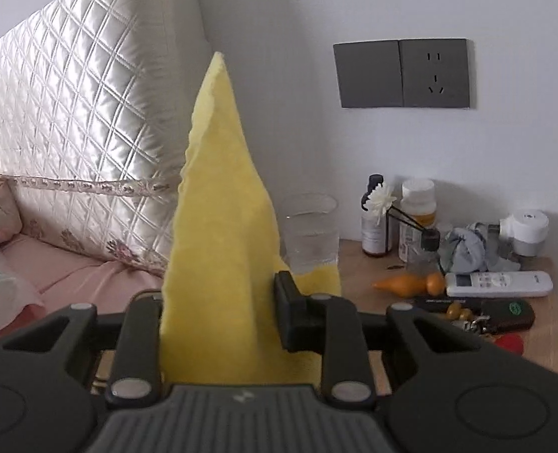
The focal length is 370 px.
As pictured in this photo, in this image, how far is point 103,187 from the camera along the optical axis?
1.820 ft

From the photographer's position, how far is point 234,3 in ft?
1.519

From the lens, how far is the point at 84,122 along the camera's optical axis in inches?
20.39

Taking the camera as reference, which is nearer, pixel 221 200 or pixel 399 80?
pixel 221 200

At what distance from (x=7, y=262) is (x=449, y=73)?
34.24 inches

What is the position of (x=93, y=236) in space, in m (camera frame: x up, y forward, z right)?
(-0.023, 0.637, -0.339)

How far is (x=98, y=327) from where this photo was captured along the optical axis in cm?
8.2

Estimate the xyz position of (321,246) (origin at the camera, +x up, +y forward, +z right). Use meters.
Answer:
(-0.026, 0.481, 0.054)

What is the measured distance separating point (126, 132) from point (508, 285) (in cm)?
53.7

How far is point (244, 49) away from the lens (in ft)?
1.616

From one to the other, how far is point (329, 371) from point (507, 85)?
446mm

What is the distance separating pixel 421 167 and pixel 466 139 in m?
0.073

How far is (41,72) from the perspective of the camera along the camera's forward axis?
53.5 centimetres

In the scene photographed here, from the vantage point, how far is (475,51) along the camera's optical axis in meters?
0.368

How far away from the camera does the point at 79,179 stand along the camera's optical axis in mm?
582

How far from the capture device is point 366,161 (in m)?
0.502

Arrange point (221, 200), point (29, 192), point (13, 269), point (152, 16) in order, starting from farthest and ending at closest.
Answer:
point (29, 192)
point (13, 269)
point (152, 16)
point (221, 200)

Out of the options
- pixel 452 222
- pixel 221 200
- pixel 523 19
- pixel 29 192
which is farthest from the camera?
pixel 29 192

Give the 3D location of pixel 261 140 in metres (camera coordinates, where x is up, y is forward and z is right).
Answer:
(0.128, 0.555, -0.026)

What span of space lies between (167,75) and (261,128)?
160mm

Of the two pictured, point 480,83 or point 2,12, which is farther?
point 2,12

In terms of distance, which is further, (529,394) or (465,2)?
(465,2)

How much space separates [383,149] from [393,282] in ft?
0.576
